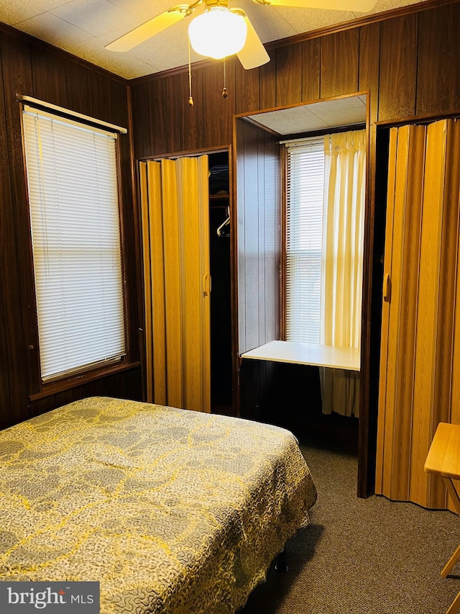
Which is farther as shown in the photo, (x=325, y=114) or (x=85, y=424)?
(x=325, y=114)

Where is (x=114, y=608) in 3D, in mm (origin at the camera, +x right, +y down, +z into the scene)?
(-291, 760, 1104)

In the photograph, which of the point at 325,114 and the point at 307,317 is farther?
the point at 307,317

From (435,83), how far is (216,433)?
2078mm

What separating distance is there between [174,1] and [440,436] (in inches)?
93.0

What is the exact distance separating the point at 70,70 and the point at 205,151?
0.96 m

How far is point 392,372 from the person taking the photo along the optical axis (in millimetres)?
2484

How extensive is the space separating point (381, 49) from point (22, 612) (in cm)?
284

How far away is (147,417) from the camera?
2344mm

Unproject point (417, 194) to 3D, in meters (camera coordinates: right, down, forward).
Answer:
(1.00, -0.60, 2.34)

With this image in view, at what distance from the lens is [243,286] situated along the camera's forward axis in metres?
3.04

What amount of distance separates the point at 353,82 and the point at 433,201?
80cm

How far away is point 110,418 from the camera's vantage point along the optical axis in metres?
2.34

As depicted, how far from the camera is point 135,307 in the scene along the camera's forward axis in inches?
132

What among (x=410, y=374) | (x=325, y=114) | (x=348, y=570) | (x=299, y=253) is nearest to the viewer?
(x=348, y=570)

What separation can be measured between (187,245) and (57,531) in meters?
2.08

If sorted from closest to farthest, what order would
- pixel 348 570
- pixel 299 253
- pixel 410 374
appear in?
pixel 348 570, pixel 410 374, pixel 299 253

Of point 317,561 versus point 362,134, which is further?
point 362,134

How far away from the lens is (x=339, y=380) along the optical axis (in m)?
3.41

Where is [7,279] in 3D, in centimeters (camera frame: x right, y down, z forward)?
(-123, -15, 243)

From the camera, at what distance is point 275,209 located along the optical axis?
3467 millimetres

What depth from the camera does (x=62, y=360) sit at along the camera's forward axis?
9.12 ft

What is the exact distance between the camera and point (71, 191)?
281 centimetres
